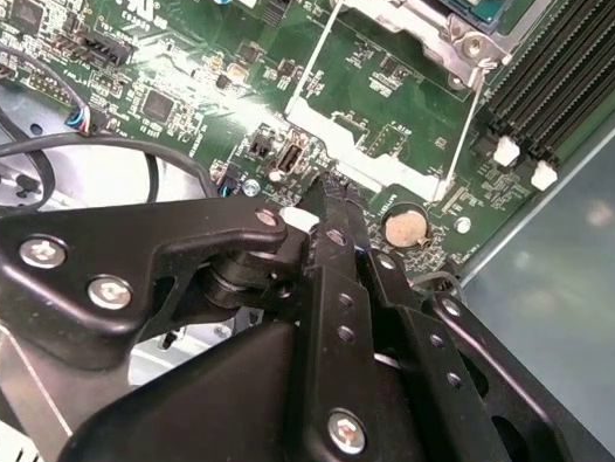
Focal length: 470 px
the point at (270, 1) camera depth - 15.6 centimetres
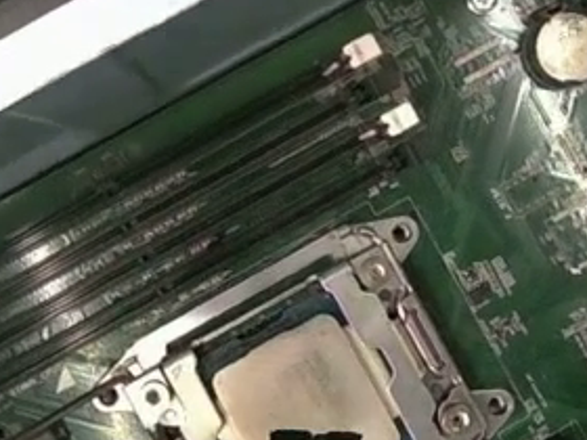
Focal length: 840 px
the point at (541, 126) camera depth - 23.8 centimetres
